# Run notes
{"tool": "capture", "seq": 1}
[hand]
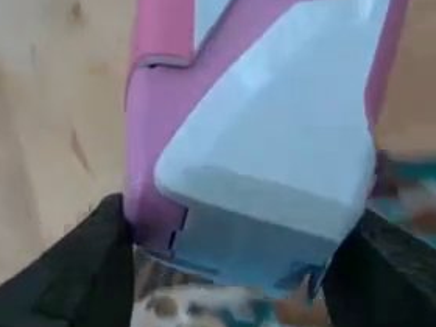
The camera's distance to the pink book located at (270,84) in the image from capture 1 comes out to 82 mm.
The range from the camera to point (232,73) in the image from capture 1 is 83 mm.
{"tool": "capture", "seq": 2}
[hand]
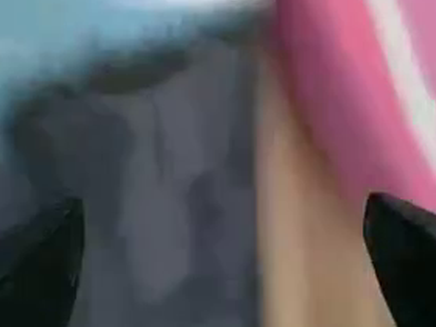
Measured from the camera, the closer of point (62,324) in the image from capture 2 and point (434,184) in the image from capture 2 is point (62,324) in the image from capture 2.
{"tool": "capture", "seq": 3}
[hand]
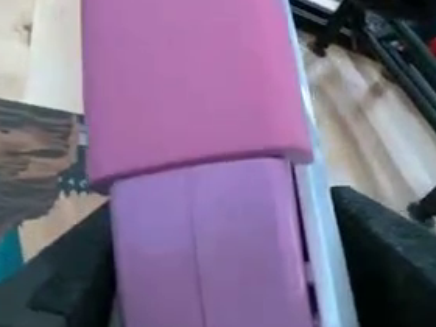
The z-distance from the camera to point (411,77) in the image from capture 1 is 216 mm.
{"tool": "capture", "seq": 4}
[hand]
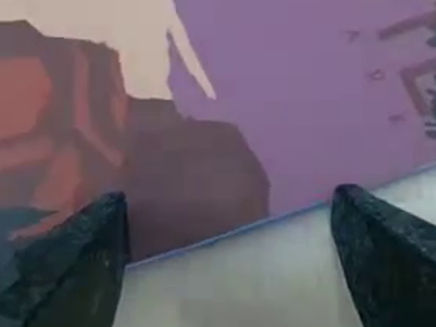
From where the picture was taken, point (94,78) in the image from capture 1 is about 366 mm away.
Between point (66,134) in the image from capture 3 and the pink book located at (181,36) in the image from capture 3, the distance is 283 mm.
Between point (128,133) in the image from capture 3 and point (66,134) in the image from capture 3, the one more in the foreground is point (128,133) in the image from capture 3.
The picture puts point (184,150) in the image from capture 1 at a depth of 81 mm.
